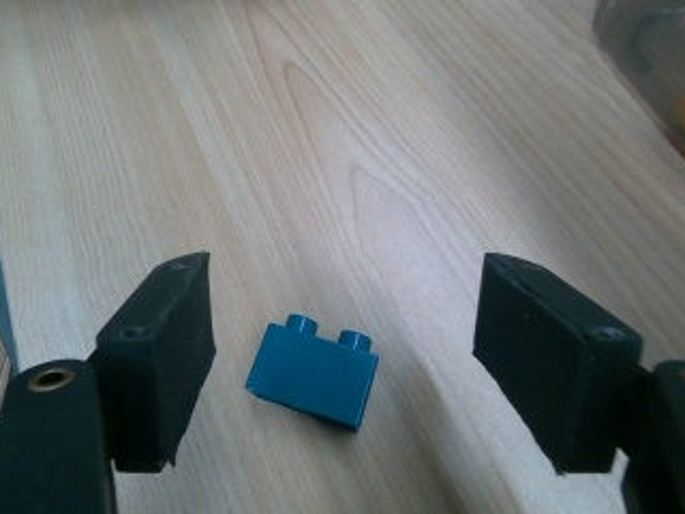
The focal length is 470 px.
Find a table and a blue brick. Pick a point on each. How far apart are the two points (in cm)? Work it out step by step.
Table: pixel (305, 138), depth: about 17.4 cm
Blue brick: pixel (313, 371), depth: about 12.3 cm
Offset in the image plane: about 7.5 cm
Depth offset = 17.4 - 12.3 = 5.1 cm
Straight-line distance = sqrt(offset in the image plane^2 + depth offset^2) = sqrt(7.5^2 + 5.1^2) = 9.1 cm
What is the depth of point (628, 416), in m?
0.070
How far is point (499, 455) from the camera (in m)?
0.124
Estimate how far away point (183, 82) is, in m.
0.192
